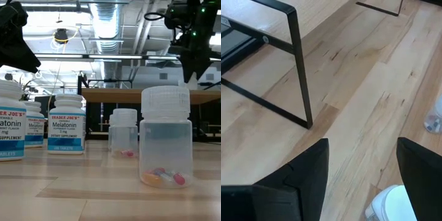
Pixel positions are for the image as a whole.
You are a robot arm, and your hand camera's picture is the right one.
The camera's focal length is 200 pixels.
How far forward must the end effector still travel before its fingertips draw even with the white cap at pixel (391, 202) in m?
0.038

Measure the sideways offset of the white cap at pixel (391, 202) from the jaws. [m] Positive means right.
0.031

